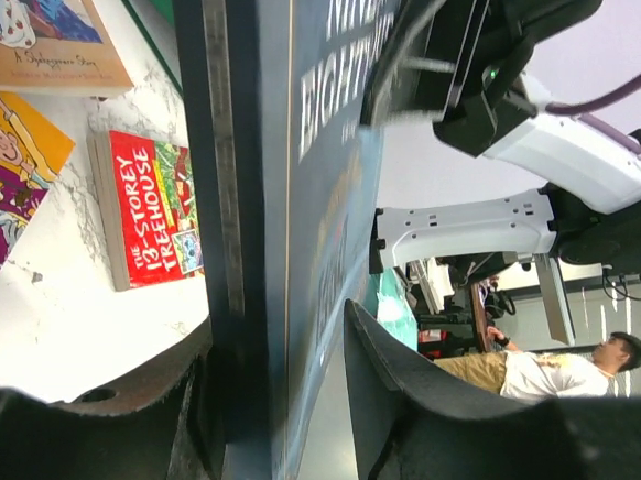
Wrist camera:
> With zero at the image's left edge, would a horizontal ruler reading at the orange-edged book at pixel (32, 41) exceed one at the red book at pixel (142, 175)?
no
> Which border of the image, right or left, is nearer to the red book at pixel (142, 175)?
left
